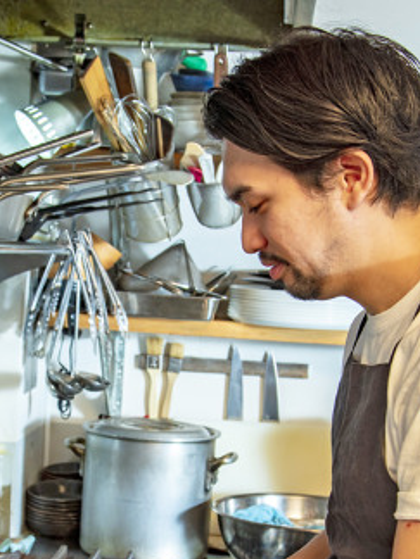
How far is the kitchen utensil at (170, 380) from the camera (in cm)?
270.9
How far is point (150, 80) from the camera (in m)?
2.449
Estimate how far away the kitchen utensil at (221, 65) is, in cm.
245.1
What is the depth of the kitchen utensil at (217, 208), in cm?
246.5
